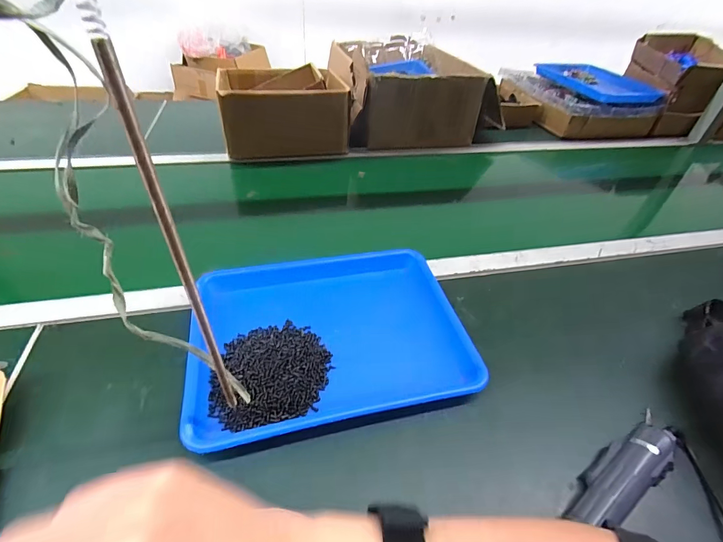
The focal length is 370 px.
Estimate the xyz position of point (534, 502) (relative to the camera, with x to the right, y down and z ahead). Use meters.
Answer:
(0.169, 0.227, 0.357)

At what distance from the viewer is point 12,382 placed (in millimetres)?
410

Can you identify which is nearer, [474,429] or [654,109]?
[474,429]

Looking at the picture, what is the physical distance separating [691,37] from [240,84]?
1349mm

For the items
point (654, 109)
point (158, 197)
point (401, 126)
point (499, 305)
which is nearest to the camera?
point (158, 197)

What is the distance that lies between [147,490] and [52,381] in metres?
0.391

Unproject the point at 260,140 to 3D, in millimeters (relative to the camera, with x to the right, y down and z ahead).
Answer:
(-227, -293, 819)

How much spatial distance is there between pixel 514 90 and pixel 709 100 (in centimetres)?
54.5

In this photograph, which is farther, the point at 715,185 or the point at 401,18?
the point at 401,18

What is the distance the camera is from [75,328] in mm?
472

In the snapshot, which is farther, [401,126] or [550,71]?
[550,71]

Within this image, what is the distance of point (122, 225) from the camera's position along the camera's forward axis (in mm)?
876

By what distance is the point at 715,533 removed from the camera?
34.8 cm

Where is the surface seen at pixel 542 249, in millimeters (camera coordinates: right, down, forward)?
(328, -38, 663)

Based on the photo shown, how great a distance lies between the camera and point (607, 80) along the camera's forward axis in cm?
113.6

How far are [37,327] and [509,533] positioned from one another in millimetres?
564

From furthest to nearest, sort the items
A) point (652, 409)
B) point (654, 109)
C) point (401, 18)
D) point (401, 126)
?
1. point (401, 18)
2. point (654, 109)
3. point (401, 126)
4. point (652, 409)

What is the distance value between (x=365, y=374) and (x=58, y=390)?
1.164 feet

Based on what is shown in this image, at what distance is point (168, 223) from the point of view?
0.707ft

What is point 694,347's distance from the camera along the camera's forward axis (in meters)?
0.455

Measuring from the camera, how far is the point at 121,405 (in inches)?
15.64

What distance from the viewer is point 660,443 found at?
1.202ft

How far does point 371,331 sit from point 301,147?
0.515 meters
